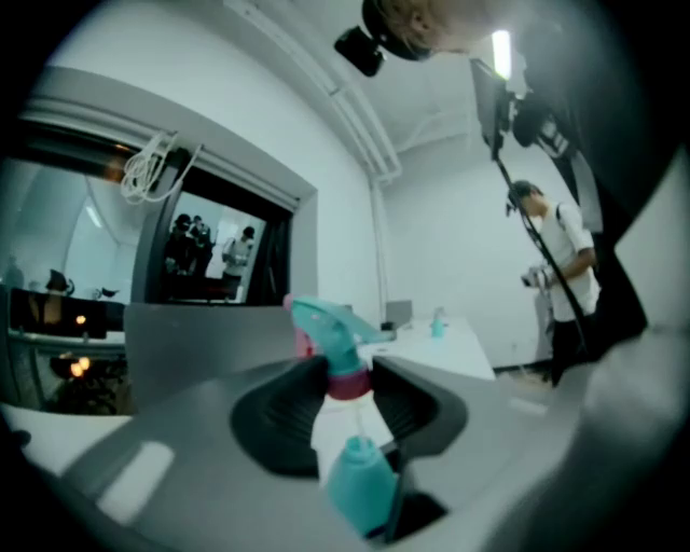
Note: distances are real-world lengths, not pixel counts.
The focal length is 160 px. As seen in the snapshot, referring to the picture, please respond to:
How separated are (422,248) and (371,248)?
71.7 cm

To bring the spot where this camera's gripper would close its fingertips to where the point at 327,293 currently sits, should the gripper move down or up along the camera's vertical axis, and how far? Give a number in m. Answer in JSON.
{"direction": "down", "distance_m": 0.051}

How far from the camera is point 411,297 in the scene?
194.6 cm

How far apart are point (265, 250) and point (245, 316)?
2.677 feet

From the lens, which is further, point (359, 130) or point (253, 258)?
point (359, 130)

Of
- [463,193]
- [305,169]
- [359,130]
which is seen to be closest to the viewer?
[305,169]

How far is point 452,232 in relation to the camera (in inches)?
68.76

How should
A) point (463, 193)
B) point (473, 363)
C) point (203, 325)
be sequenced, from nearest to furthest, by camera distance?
point (203, 325) < point (473, 363) < point (463, 193)

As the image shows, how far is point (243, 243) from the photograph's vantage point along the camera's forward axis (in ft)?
3.34

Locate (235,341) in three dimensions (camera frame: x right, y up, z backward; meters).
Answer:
(-0.280, -0.165, -0.348)

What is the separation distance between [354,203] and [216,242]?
120.4cm

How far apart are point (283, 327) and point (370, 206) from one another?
6.056 feet

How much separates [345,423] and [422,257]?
1985 mm

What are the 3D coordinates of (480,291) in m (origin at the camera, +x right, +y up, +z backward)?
(1.526, -0.176, -1.541)

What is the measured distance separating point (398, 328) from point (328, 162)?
1.50m

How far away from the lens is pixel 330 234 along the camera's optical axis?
1068mm

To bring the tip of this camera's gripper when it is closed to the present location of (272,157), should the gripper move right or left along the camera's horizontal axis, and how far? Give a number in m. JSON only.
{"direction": "left", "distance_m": 0.396}

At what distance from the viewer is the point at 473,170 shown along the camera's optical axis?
160.2cm

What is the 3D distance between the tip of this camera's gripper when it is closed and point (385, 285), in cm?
174.6

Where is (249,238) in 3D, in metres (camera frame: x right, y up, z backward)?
(-0.703, 0.272, -1.062)

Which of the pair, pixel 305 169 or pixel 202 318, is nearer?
pixel 202 318

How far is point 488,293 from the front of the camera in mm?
1484

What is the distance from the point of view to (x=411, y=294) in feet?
6.39

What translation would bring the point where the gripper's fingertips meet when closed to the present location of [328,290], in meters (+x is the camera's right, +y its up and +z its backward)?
(-0.116, -0.033, -0.854)

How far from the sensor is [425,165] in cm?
196.0

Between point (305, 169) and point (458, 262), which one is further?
point (458, 262)

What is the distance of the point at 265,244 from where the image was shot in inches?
43.06
